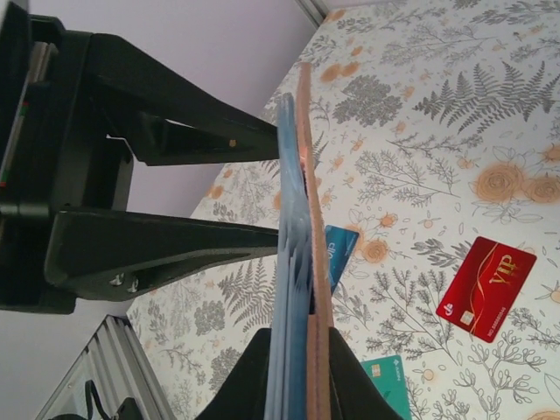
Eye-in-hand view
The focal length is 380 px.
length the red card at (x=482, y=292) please Approximately 8.4 centimeters.
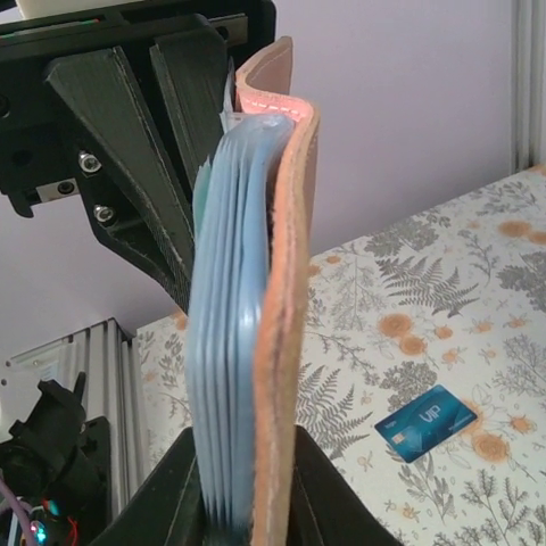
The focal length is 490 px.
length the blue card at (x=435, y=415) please Approximately 8.5 centimeters.
